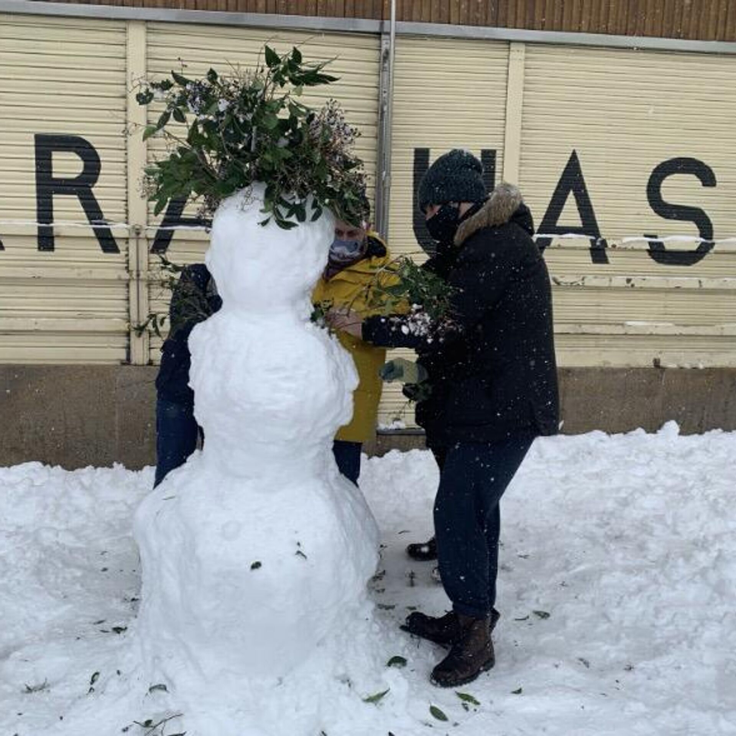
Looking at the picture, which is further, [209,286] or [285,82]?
[209,286]

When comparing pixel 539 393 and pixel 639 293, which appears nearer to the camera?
pixel 539 393

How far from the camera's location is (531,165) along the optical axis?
657cm

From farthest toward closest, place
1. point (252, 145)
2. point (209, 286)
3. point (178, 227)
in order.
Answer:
point (178, 227)
point (209, 286)
point (252, 145)

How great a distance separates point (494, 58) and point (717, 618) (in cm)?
425

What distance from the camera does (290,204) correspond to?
10.3ft

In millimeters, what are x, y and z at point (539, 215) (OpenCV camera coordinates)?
(1313, -1169, 6621)

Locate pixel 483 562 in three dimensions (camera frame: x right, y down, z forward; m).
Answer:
(0.47, 0.79, 3.50)

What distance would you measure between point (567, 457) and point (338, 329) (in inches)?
134

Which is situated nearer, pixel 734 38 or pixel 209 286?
pixel 209 286

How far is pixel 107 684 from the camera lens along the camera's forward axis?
3.29 meters

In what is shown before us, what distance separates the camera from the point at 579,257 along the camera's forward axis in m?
6.70

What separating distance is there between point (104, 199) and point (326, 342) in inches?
137

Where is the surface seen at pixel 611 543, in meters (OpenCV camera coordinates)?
(1.40, 1.01, 4.95)

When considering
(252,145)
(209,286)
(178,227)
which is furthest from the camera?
(178,227)

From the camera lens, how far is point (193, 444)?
430 centimetres

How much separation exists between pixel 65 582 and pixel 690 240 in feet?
17.0

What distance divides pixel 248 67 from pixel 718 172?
3.73 m

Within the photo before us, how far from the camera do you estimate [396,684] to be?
10.8ft

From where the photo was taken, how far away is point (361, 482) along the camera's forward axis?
5.98 m

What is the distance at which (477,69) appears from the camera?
6.36m

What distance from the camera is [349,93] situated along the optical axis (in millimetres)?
6219

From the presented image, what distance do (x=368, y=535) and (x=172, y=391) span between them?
1242mm
